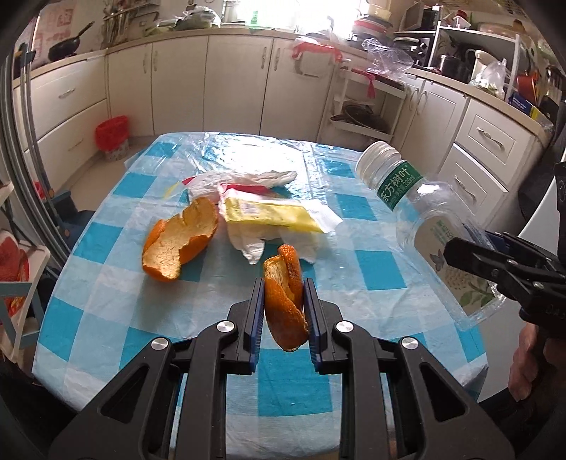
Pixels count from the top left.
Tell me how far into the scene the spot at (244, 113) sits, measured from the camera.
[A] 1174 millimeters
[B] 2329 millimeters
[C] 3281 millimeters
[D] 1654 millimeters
A
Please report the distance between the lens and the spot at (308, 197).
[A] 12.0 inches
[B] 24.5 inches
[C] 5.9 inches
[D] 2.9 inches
A
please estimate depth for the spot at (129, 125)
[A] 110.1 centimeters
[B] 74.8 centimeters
A
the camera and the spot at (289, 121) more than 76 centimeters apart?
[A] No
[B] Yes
B
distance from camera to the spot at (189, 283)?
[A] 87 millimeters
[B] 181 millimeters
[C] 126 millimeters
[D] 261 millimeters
B
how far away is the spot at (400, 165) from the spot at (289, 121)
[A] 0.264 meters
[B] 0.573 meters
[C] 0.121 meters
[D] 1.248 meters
D
